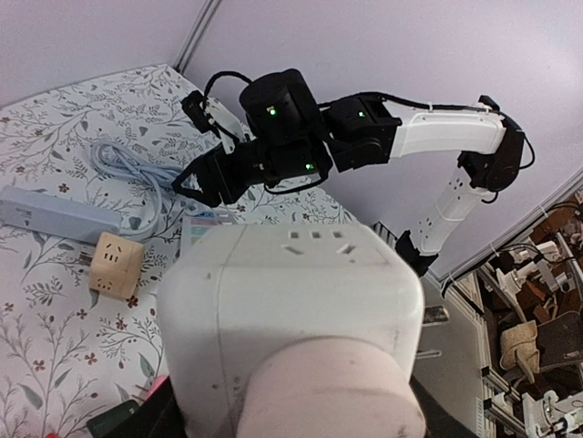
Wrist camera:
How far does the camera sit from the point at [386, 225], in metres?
0.871 m.
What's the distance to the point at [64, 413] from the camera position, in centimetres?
21.6 cm.
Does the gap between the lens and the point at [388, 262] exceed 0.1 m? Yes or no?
No.
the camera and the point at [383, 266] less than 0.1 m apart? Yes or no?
Yes.
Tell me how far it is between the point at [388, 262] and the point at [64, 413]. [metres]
0.353 m.
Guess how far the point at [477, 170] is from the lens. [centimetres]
40.1 cm.
